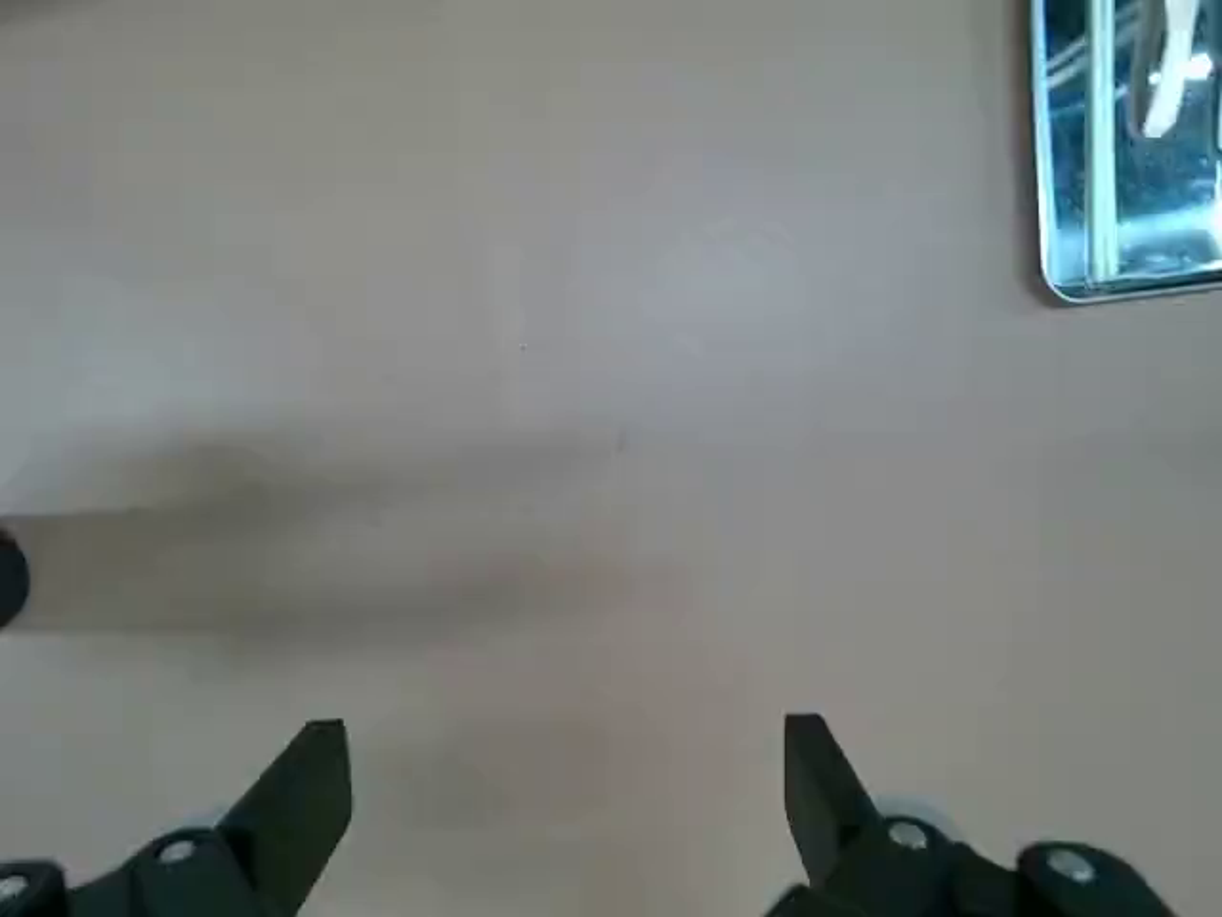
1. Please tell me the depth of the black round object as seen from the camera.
The camera is 55.9 centimetres from the black round object.
